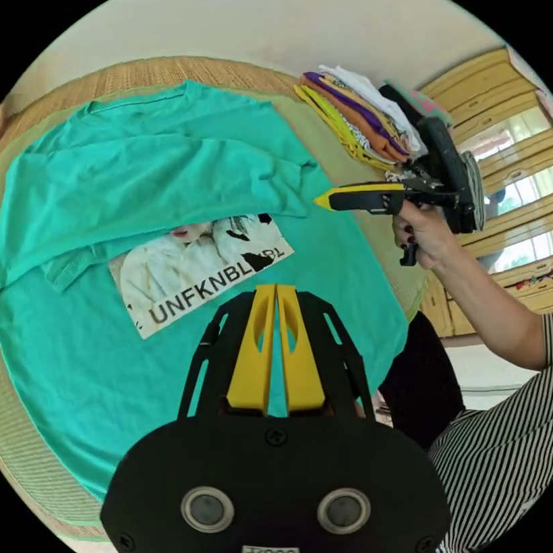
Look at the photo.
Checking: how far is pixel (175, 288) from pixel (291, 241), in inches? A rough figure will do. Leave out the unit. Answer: 8
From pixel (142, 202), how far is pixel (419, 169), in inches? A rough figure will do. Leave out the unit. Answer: 47
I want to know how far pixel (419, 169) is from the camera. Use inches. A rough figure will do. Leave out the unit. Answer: 30
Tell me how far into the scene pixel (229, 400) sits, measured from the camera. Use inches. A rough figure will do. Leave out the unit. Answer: 2
